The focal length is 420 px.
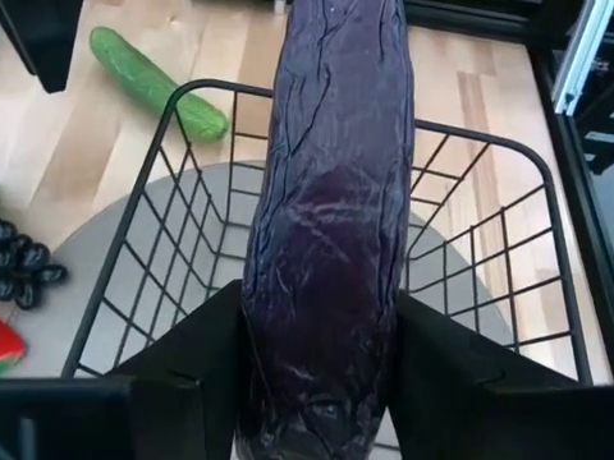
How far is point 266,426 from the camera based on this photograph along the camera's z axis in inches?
3.28

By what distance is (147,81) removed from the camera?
0.356 m

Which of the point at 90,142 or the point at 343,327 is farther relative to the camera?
the point at 90,142

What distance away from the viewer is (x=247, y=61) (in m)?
0.440

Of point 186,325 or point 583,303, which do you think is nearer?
point 186,325

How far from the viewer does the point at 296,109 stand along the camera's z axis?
8.4 cm

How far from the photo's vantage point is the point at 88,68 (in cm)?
40.0

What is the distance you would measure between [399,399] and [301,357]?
0.022 m

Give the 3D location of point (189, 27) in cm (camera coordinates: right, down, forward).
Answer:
(-13.2, -22.7, 45.3)

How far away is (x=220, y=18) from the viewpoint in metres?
0.469

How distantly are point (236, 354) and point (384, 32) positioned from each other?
7.3cm

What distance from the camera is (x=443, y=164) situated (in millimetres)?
415

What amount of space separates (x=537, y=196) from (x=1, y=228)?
0.456 m

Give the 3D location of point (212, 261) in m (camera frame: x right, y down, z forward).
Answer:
(-0.074, 0.025, 0.320)

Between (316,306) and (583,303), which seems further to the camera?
(583,303)

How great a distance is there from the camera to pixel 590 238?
0.391m

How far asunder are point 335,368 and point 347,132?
0.153ft

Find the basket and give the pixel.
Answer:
(471, 230)
